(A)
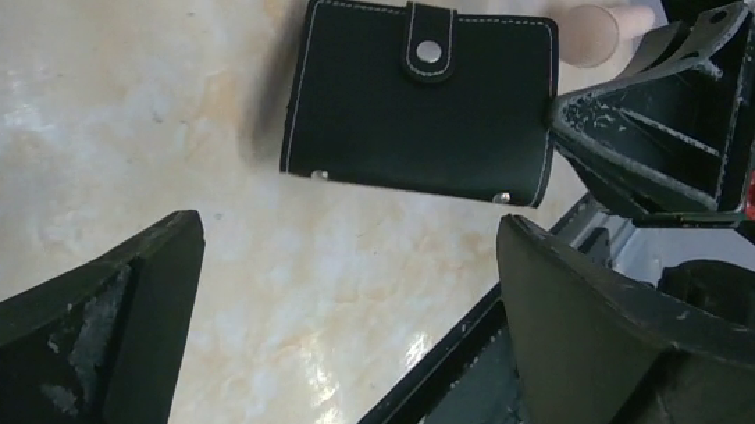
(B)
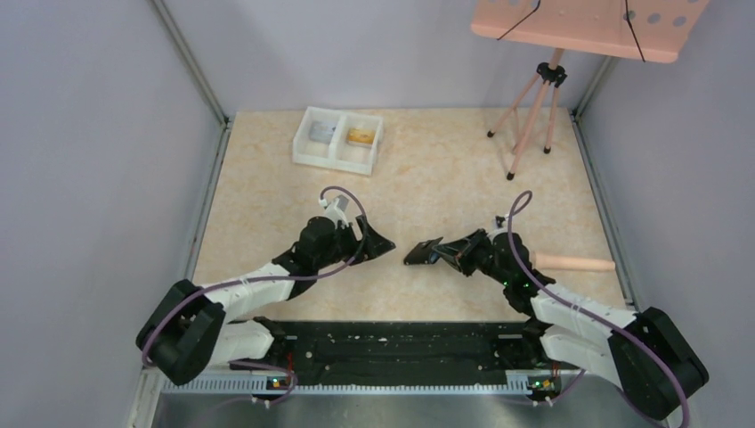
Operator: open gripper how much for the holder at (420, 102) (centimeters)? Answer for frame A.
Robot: Around 10.1 cm.
